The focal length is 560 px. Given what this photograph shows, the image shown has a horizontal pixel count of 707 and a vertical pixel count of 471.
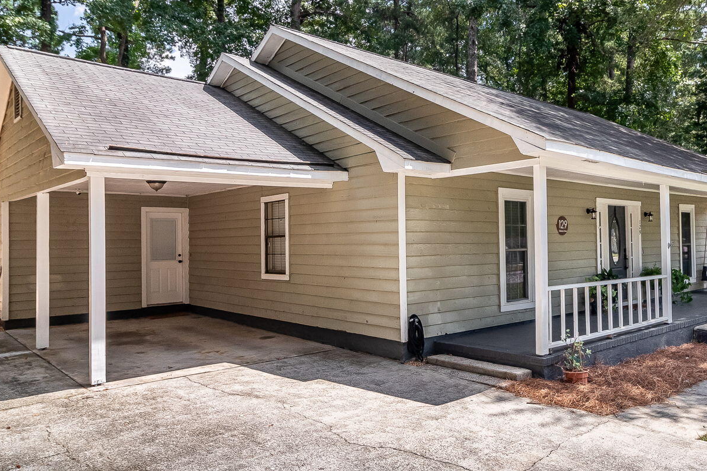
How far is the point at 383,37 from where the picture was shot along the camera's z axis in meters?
23.4

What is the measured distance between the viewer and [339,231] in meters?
8.22

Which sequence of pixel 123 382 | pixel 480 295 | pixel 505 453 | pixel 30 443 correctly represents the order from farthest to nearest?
pixel 480 295, pixel 123 382, pixel 30 443, pixel 505 453

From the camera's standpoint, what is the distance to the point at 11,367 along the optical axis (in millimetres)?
7741

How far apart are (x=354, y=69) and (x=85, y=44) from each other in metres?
17.4

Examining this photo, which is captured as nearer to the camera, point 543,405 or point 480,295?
point 543,405

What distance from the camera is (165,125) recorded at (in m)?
8.05

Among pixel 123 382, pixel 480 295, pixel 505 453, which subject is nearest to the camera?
pixel 505 453

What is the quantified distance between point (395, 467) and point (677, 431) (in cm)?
254

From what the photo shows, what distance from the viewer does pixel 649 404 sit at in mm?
5306

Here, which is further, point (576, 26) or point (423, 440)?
point (576, 26)

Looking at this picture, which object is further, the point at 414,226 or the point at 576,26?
the point at 576,26

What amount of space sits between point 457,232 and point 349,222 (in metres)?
1.54

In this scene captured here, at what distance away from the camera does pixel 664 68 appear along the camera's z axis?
2050 centimetres

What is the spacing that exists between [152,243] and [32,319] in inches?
96.7

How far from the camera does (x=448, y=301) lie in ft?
25.4

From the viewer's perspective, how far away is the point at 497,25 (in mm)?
19995

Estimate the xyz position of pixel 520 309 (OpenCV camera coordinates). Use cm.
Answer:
(270, 119, 871)

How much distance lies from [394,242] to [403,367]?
1589 millimetres

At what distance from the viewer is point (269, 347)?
859 cm

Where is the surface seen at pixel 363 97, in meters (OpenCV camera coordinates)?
(0.21, -2.18, 8.96)

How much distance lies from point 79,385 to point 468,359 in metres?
4.50

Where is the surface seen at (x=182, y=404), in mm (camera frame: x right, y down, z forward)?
(-1682, 1703, 5935)
